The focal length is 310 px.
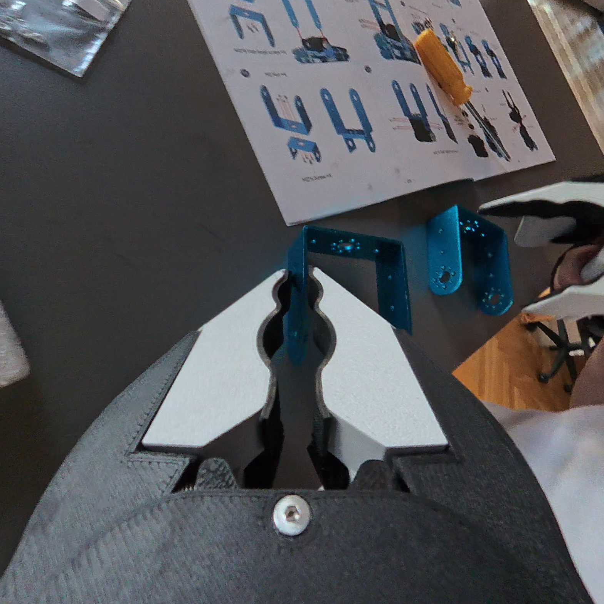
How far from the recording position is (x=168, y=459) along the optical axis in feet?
0.205

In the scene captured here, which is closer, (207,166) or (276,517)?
(276,517)

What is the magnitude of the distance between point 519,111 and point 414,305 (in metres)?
0.337

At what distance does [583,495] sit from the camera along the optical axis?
0.190m

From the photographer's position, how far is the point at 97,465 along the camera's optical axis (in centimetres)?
6.1

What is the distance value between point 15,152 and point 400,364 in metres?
0.159

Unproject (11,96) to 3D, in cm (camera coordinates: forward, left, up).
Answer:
(12.2, 11.4, 8.1)

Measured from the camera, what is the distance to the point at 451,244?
0.204 m

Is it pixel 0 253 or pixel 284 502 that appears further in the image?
pixel 0 253

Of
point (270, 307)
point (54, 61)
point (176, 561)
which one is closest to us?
point (176, 561)

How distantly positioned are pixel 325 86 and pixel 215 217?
128 mm

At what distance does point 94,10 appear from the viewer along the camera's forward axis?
0.144 metres

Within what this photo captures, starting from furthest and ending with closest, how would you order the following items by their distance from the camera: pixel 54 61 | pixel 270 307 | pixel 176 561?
1. pixel 54 61
2. pixel 270 307
3. pixel 176 561

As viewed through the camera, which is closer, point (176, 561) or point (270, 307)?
point (176, 561)

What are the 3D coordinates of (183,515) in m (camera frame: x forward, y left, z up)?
(0.050, 0.019, -0.034)

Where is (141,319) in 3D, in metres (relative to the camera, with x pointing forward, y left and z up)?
(0.126, 0.065, -0.007)

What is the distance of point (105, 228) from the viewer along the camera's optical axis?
127mm

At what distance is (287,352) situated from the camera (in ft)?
0.498

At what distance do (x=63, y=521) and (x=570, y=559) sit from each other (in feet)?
0.273

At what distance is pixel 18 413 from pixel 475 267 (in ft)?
0.909

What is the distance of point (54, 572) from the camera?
0.048 meters

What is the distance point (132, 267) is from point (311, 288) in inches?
2.94

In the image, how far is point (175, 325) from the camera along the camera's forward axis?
0.431 ft
